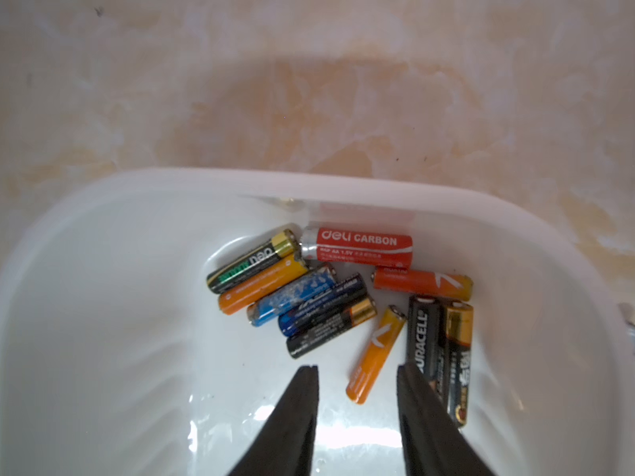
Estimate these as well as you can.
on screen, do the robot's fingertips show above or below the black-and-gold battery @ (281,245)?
below
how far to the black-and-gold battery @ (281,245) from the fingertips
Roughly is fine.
around 6 centimetres
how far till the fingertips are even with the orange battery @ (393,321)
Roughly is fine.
around 3 centimetres
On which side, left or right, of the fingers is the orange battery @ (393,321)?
right
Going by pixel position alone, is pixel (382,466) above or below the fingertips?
below
